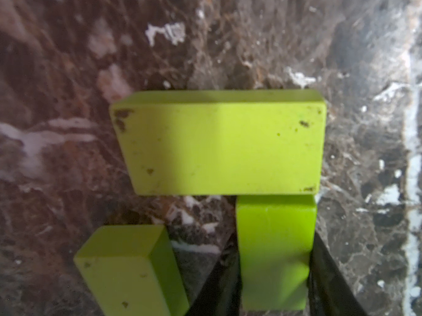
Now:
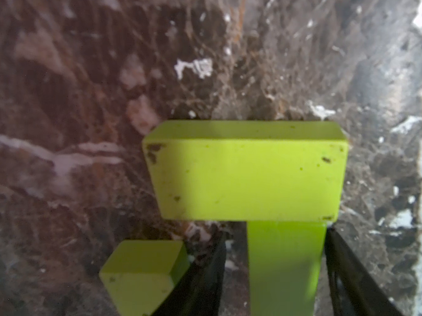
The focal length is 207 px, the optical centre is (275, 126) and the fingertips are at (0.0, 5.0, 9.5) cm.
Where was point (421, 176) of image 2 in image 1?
[406, 147]
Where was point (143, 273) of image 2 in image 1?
[120, 256]
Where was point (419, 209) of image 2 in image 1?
[406, 184]
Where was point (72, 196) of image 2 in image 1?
[45, 178]
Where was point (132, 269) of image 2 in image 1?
[109, 252]
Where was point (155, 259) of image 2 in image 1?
[133, 242]
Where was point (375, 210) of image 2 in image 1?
[362, 186]
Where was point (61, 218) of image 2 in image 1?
[35, 203]
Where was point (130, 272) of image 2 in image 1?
[106, 256]
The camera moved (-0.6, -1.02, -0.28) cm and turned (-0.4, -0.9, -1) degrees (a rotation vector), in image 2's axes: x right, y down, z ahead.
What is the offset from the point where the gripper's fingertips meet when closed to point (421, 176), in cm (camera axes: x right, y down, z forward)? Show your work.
Same point in image 1: (406, 147)
Lens distortion: small, but non-square pixels can throw off triangulation
Depth by eye ≈ 8.1 cm
Right of the camera = (x - centre x) · depth / focal length = (421 - 275) · 8.1 / 207 = 5.7 cm
Down from the camera = (y - centre y) · depth / focal length = (176 - 126) · 8.1 / 207 = 2.0 cm
From the fingertips = (right, down, depth) - fingertips = (5.7, 2.0, 8.1) - (0.0, 5.0, 9.5) = (5.7, -3.0, -1.4) cm
Between the fingers? no
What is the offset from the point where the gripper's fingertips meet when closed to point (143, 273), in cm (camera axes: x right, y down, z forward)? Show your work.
Same point in image 1: (120, 256)
Lens distortion: small
Corrected for the turn = (120, 256) rotated by (0.4, 0.9, 1) degrees = (123, 250)
Disparity in y = 250 - 273 = -23 px
Pixels from centre = 250 - 126 = 124 px
Depth = (focal length · move down - pixels from centre · move ahead) / disparity = (207 · (-1.02) - 124 · (-0.28)) / (-23) = (-211.14 - (-34.72)) / (-23) = -176.42 / (-23) = 7.7 cm
Right of the camera ≈ -4.9 cm
Down from the camera ≈ 5.1 cm
From the fingertips = (right, down, depth) - fingertips = (-4.9, 5.1, 7.7) - (0.0, 5.0, 9.5) = (-4.9, 0.1, -1.8) cm
Between the fingers? maybe
